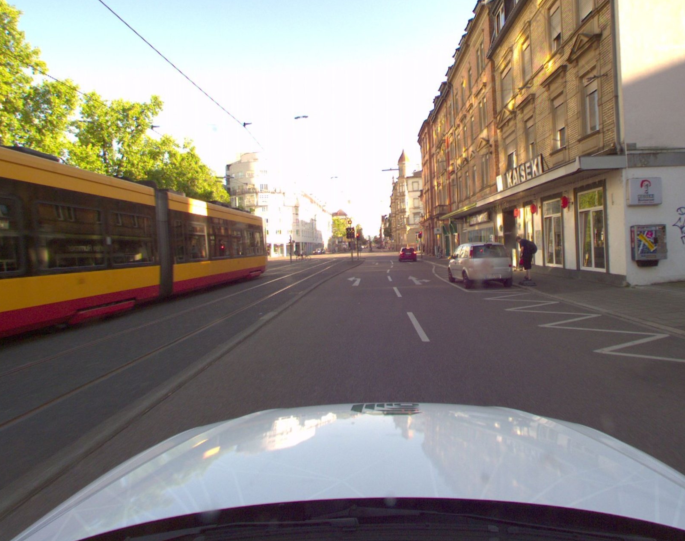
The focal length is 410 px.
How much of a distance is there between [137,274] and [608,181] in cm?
1393

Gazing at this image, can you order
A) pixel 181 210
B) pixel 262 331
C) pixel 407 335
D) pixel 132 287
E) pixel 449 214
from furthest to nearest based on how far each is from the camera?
pixel 449 214, pixel 181 210, pixel 132 287, pixel 262 331, pixel 407 335

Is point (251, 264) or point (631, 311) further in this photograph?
point (251, 264)

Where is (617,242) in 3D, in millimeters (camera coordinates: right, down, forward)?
(8632, -847, 12173)

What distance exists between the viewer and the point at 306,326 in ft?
26.9

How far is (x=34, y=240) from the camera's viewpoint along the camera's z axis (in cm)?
782

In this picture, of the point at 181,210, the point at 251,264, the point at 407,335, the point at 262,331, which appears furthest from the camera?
the point at 251,264

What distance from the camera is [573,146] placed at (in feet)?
48.2

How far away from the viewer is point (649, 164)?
11517mm

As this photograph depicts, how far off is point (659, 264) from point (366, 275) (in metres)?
13.4

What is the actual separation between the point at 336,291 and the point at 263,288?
319 cm

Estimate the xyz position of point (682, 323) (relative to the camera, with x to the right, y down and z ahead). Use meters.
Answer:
(6.13, 0.95, 6.98)

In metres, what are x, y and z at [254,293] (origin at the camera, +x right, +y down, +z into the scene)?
(-2.87, 0.72, 14.41)

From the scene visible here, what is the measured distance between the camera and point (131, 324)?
9.04 metres

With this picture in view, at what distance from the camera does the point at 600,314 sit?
834 centimetres

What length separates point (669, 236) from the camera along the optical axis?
1169 centimetres

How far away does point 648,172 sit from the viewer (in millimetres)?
11601

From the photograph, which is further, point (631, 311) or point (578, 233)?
point (578, 233)

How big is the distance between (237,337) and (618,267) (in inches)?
458

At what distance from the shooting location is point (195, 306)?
455 inches

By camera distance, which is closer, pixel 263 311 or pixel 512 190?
pixel 263 311

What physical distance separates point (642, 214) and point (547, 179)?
3.36 metres

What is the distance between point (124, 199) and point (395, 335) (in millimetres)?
7502
